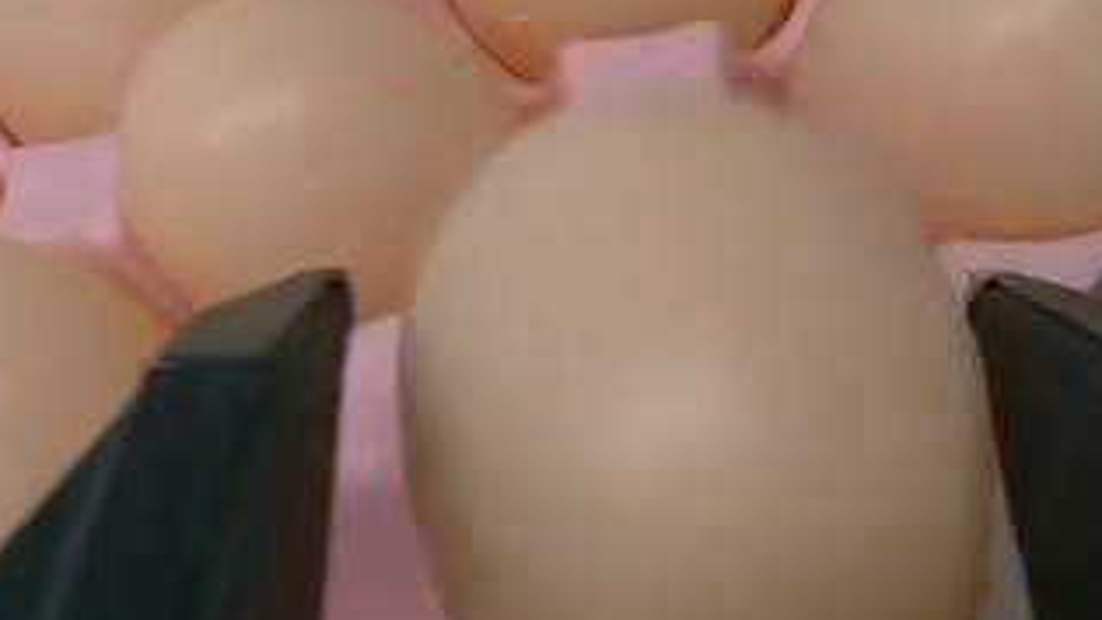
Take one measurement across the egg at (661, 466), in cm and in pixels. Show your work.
Real span ≈ 4.0 cm
Edge pixels: (414, 506), (984, 416)
Apparent span = √((984 - 414)² + (506 - 416)²) = 577 px
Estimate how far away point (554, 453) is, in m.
0.086
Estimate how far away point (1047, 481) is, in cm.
8.9
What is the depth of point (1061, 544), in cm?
8.6
